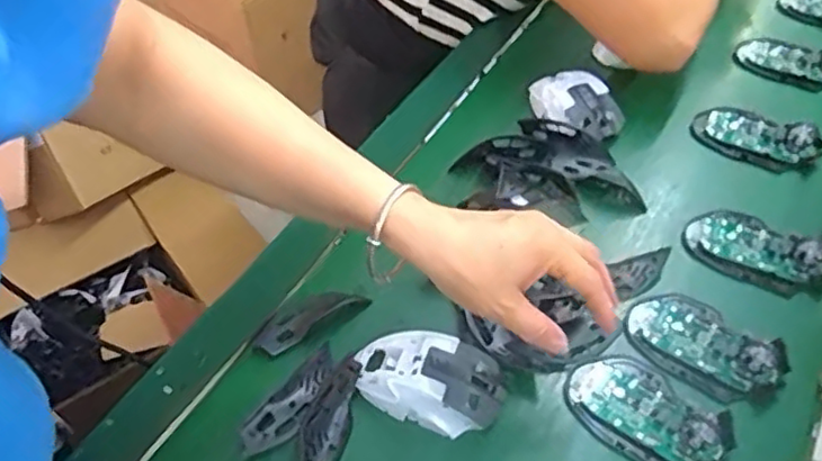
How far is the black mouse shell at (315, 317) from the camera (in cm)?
58.2
